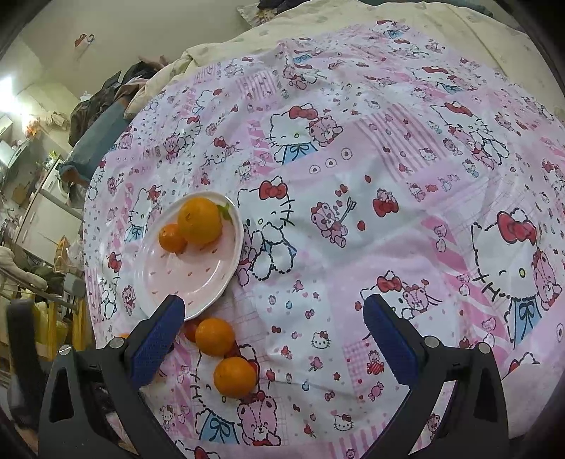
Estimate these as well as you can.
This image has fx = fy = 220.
Question: hey which is further back, pixel 388,83 or the pink Hello Kitty cloth at pixel 353,211
Use a full sentence.
Answer: Measured from the camera, the farther of pixel 388,83 and the pink Hello Kitty cloth at pixel 353,211 is pixel 388,83.

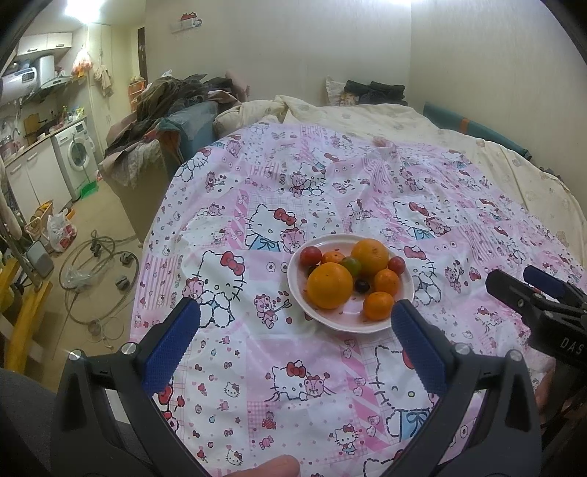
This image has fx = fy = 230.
Question: hey which is further back, the cream duvet at pixel 403,113 or the pink Hello Kitty cloth at pixel 330,183
Use a full sentence.
Answer: Measured from the camera, the farther of the cream duvet at pixel 403,113 and the pink Hello Kitty cloth at pixel 330,183 is the cream duvet.

